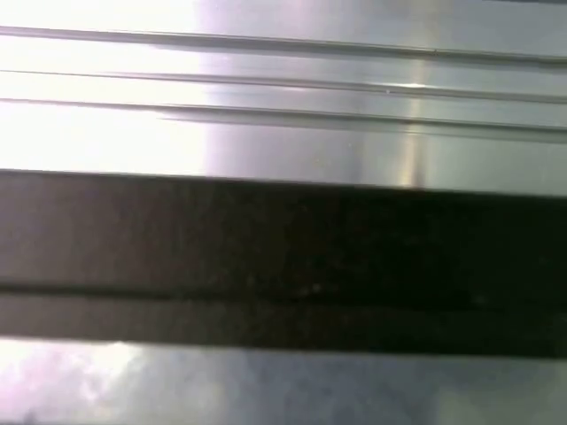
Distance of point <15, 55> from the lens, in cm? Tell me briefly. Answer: About 19.0cm from the camera.
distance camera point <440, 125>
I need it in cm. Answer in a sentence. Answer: The camera is 18.8cm from point <440, 125>.
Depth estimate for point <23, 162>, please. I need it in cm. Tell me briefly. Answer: Roughly 18.6cm from the viewpoint.
